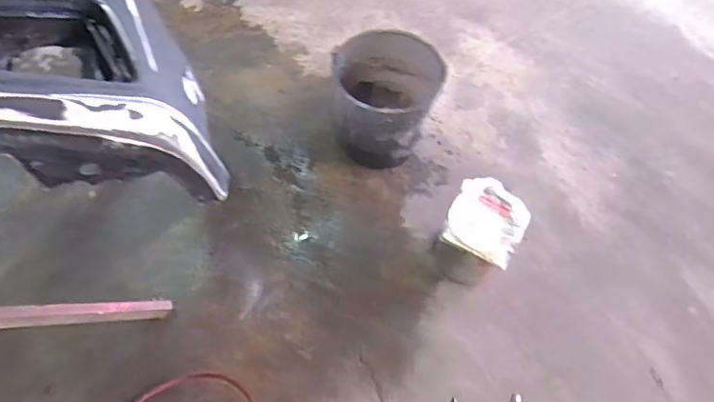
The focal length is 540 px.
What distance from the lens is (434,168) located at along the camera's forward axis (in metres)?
1.685

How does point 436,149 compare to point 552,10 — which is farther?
point 552,10

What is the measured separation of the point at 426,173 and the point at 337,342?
583 millimetres

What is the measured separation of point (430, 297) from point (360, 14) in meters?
1.059

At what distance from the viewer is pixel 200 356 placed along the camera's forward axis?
4.386 ft

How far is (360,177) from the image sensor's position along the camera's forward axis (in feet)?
5.207

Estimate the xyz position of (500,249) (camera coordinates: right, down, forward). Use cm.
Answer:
(33.3, 11.2, 129.4)

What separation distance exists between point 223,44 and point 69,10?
106.2 centimetres

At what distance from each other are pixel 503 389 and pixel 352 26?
1.254 metres

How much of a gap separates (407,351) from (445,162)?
0.619 meters

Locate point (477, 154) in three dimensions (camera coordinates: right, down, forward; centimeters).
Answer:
(36.5, -14.1, 168.1)

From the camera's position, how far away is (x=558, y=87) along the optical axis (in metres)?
1.805

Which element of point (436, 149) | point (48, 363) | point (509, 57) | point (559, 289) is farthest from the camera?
point (509, 57)

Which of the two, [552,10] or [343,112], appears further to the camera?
[552,10]

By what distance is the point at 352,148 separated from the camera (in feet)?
5.257

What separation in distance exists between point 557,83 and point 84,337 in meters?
1.586

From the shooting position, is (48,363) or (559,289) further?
(559,289)

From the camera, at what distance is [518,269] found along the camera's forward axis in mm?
1517

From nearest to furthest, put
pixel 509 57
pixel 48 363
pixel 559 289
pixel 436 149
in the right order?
1. pixel 48 363
2. pixel 559 289
3. pixel 436 149
4. pixel 509 57

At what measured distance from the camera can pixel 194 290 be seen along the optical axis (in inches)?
55.34

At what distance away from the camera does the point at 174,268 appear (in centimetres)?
141.9

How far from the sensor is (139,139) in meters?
0.775

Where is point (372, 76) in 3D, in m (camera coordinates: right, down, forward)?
(0.047, -0.383, 1.677)
